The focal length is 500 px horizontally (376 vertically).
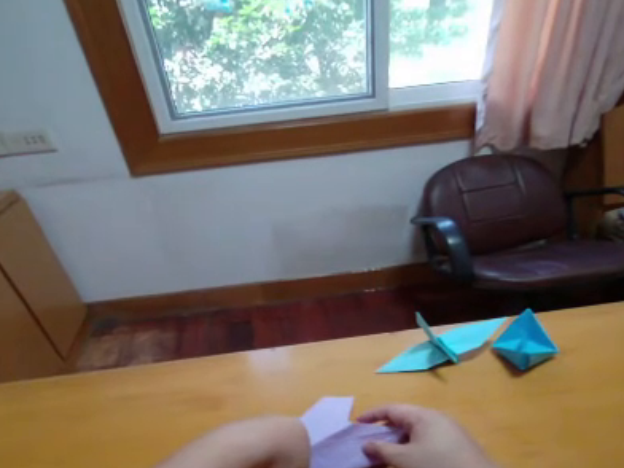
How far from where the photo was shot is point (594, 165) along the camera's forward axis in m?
1.83

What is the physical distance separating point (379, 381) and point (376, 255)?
149.7cm

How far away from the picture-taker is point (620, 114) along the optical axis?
178.2 centimetres

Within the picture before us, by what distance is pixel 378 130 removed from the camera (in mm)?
1794

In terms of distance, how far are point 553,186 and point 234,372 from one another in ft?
5.57

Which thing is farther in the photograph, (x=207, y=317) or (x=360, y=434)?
(x=207, y=317)

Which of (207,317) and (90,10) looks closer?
(90,10)

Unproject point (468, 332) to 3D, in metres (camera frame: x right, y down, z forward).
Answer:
(0.183, 0.154, 0.572)

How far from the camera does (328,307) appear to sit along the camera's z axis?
1965 mm

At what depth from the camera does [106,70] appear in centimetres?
159.5

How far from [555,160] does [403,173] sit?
509 mm

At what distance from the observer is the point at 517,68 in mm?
1705

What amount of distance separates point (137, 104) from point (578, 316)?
1.50m

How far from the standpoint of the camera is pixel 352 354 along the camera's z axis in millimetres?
579

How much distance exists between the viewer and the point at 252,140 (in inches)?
69.26

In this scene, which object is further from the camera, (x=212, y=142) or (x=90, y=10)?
(x=212, y=142)

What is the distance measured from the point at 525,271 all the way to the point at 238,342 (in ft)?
3.07

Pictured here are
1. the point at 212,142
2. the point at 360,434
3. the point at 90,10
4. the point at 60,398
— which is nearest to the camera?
the point at 360,434

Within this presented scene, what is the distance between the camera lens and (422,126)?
1.84 m

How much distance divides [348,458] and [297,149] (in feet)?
5.09

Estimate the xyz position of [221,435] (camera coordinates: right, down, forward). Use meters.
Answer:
(-0.065, 0.191, 0.323)

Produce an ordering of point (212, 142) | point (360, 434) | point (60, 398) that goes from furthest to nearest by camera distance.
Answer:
point (212, 142) → point (60, 398) → point (360, 434)

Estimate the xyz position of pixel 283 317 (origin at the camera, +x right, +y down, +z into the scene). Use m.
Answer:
(-0.109, 0.427, 1.850)
